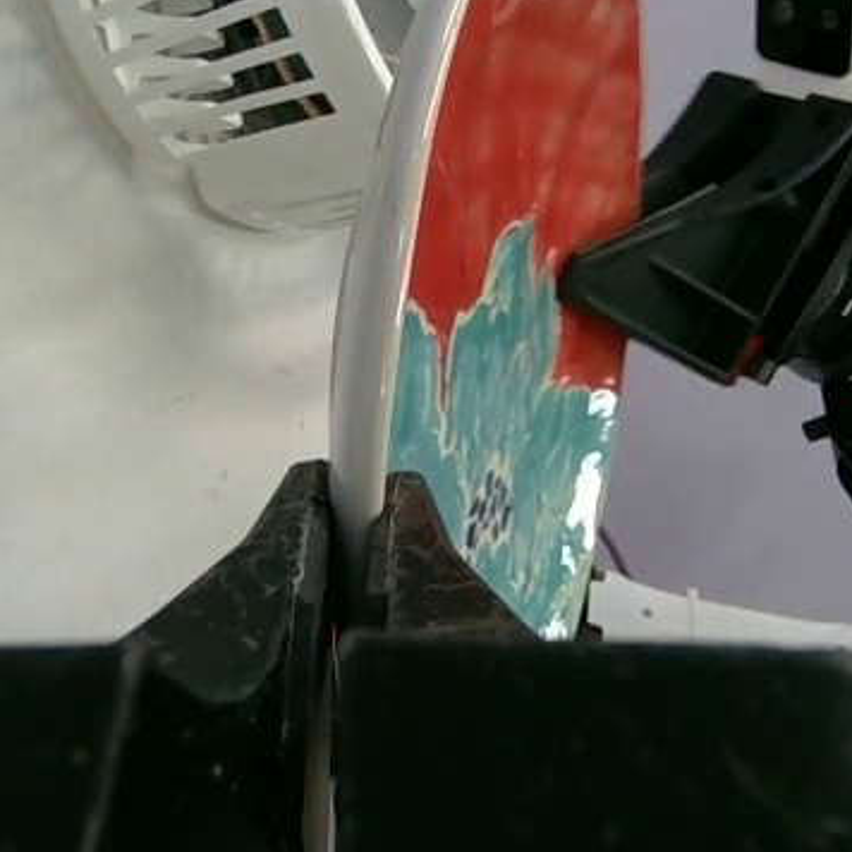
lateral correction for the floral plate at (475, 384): Right.
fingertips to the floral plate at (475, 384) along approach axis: 5 cm.
